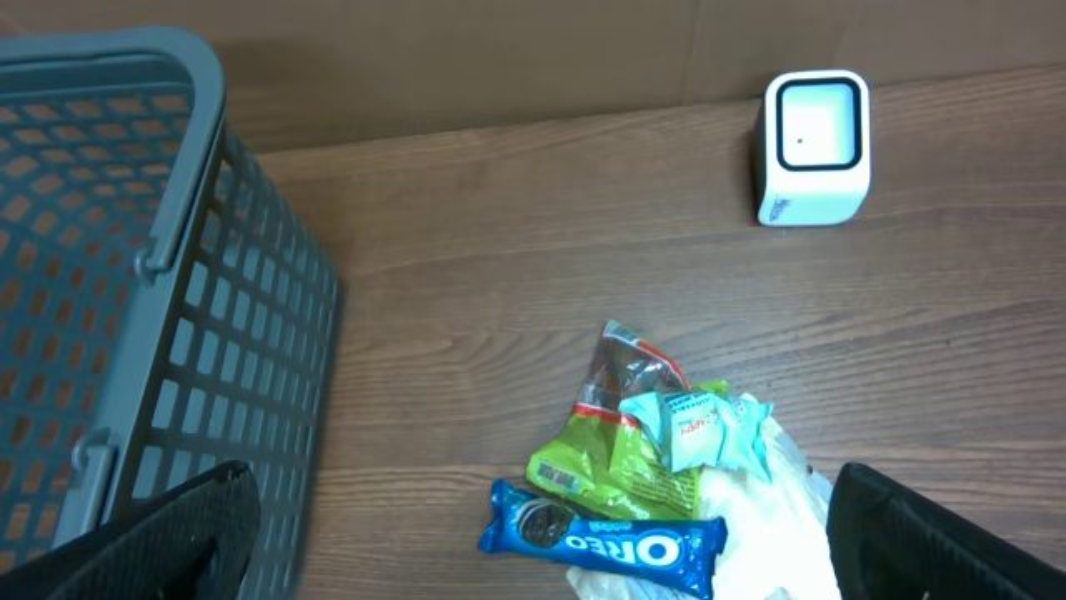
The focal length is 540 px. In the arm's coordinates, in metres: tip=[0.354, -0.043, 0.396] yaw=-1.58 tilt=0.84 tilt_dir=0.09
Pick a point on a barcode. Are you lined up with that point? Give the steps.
Barcode: pixel (555, 477)
Going straight down, the gripper lands at: (581, 514)
Gap right in the picture ≈ -0.021 m
Gap up in the picture ≈ 0.029 m
Picture right, in the arm's axes = (cos(yaw), sin(yaw)) = (cos(-1.58), sin(-1.58)) = (-0.009, -1.000)
Picture up, in the arm's axes = (-sin(yaw), cos(yaw)) = (1.000, -0.009)
Move = gap right × picture right + gap up × picture up = -0.021 × (-0.009, -1.000) + 0.029 × (1.000, -0.009) = (0.029, 0.021) m
Target = tip + move = (0.354, -0.043) + (0.029, 0.021) = (0.383, -0.022) m
Length of the move = √(0.029² + 0.021²) = 0.036 m
Lined up (within 0.02 m)? 0.036 ≥ 0.02, so no
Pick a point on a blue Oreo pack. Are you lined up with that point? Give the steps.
Blue Oreo pack: pixel (603, 542)
Going straight down, the gripper lands at: (581, 514)
Gap right in the picture ≈ 0.016 m
Gap up in the picture ≈ -0.021 m
Picture right, in the arm's axes = (cos(yaw), sin(yaw)) = (cos(-1.58), sin(-1.58)) = (-0.009, -1.000)
Picture up, in the arm's axes = (-sin(yaw), cos(yaw)) = (1.000, -0.009)
Move = gap right × picture right + gap up × picture up = 0.016 × (-0.009, -1.000) + (-0.021) × (1.000, -0.009) = (-0.021, -0.016) m
Target = tip + move = (0.354, -0.043) + (-0.021, -0.016) = (0.333, -0.059) m
Length of the move = √((-0.021)² + (-0.016)²) = 0.026 m
Lined up (within 0.02 m)? 0.026 ≥ 0.02, so no
